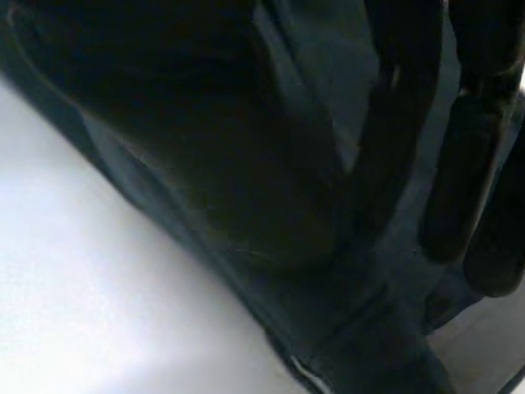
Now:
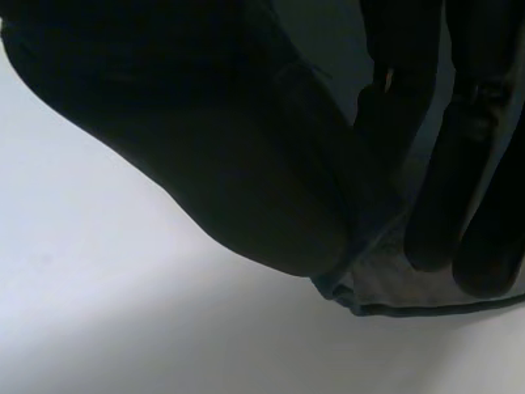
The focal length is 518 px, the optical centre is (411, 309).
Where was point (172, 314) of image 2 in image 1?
out of view
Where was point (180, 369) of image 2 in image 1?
out of view
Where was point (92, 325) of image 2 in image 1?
out of view
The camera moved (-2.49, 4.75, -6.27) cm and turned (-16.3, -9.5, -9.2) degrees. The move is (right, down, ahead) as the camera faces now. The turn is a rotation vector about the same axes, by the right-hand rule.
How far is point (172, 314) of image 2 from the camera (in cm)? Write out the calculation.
In image 1: out of view, so can't triangulate
Depth: about 20.1 cm
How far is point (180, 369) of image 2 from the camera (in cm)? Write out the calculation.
In image 1: out of view, so can't triangulate
Depth: about 19.8 cm
